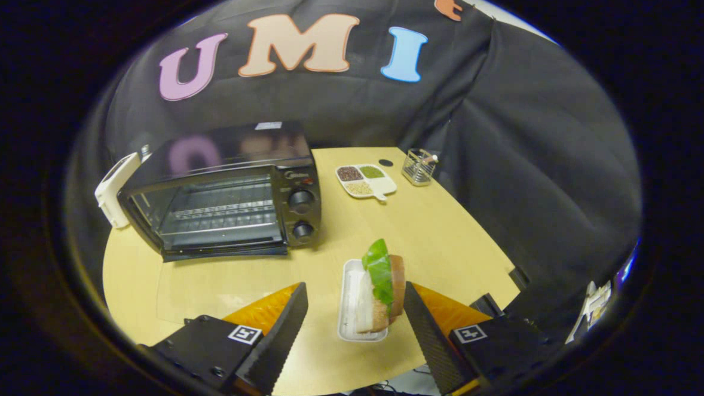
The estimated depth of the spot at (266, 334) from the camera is 2.5 inches.
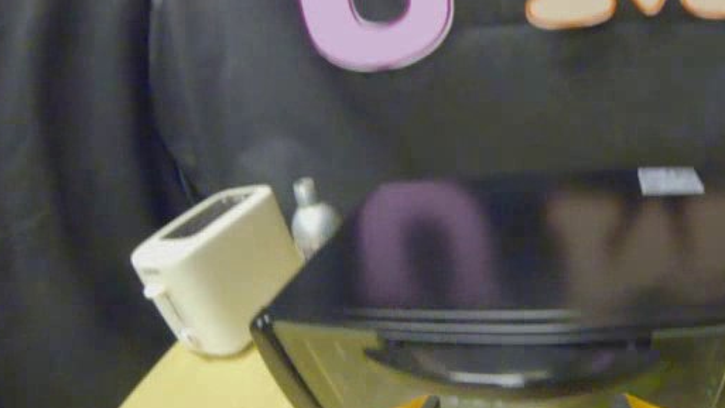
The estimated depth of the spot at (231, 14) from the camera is 28.7 inches.
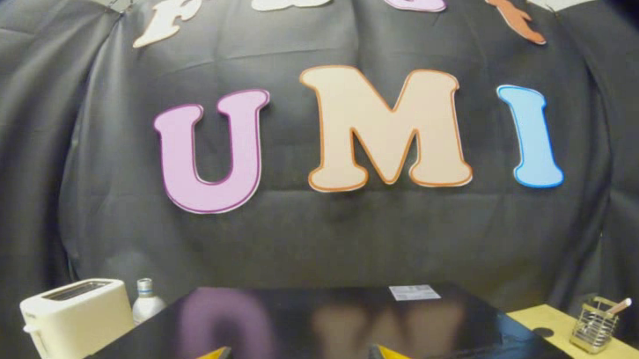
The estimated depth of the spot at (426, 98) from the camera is 23.3 inches.
